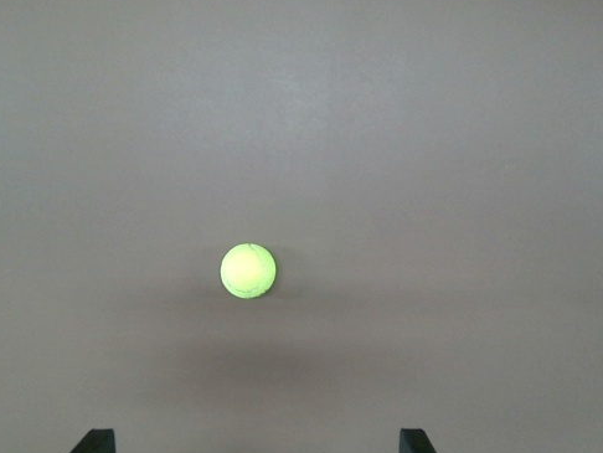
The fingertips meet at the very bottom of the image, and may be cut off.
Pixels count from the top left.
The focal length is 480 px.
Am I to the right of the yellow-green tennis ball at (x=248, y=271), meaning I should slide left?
Yes.
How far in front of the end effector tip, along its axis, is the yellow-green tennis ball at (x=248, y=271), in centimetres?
Approximately 40.1 centimetres.
